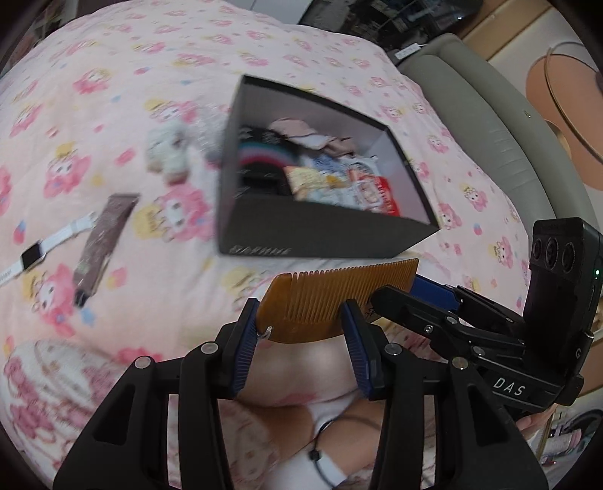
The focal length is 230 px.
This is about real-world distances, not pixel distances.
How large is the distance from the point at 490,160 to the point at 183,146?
3.534 ft

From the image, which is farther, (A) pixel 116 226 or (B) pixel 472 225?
(B) pixel 472 225

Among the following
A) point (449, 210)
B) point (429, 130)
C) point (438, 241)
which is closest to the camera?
point (438, 241)

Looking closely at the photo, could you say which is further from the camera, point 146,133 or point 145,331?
point 146,133

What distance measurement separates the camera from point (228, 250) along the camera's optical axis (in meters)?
0.256

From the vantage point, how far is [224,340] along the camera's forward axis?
3.38 inches

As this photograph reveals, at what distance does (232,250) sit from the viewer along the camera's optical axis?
257mm

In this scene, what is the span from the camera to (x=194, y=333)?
0.668 ft

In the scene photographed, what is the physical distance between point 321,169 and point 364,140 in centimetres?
16.0

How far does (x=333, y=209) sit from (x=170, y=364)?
0.191 metres

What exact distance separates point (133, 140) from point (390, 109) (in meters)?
0.740

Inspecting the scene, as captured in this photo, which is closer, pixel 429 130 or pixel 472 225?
pixel 472 225

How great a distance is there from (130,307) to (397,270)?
0.244 meters

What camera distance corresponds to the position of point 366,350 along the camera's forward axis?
7.8 cm

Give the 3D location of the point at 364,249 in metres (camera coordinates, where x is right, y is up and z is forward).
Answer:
(0.092, -0.004, 0.327)

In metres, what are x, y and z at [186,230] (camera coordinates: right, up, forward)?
(-0.130, 0.019, 0.244)

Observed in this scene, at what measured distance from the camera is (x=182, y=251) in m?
0.233

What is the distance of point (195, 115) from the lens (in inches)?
12.18

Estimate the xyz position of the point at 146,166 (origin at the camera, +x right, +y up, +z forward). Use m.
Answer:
(-0.202, 0.106, 0.243)

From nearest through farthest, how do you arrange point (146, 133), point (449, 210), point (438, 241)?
point (146, 133)
point (438, 241)
point (449, 210)

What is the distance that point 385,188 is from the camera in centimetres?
39.7

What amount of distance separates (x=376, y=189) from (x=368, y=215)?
16.8 centimetres

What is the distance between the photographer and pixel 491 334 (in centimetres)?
8.8
